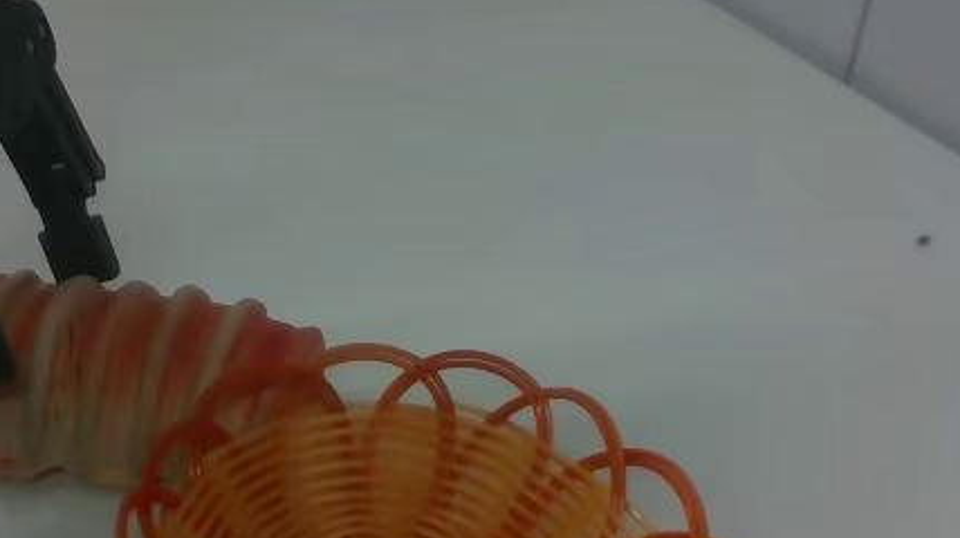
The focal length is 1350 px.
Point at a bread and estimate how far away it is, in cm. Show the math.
Position in the image: (167, 368)
Edge pixels: (44, 475), (63, 285)
Apparent size = sqrt((63 - 44)^2 + (475 - 285)^2) = 191 px
Actual size: about 5.3 cm
Depth = focal length * actual size / apparent size = 1350 * 5.3 / 191 = 37.5 cm
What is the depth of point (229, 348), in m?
0.361
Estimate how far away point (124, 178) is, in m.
0.509
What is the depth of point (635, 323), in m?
0.432
